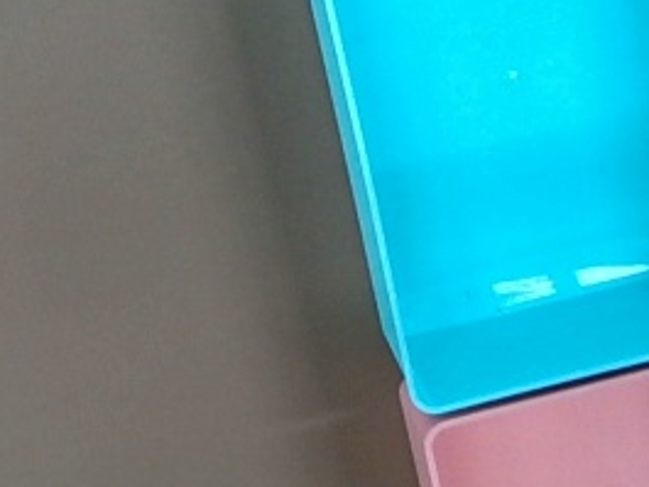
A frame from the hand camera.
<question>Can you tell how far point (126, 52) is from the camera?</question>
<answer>57.2 cm</answer>
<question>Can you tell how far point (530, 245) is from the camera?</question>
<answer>64.2 cm</answer>
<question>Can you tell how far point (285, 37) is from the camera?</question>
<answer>58.9 cm</answer>
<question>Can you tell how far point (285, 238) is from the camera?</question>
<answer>61.4 cm</answer>
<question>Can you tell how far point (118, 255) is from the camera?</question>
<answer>59.7 cm</answer>
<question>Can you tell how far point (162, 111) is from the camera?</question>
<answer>58.4 cm</answer>
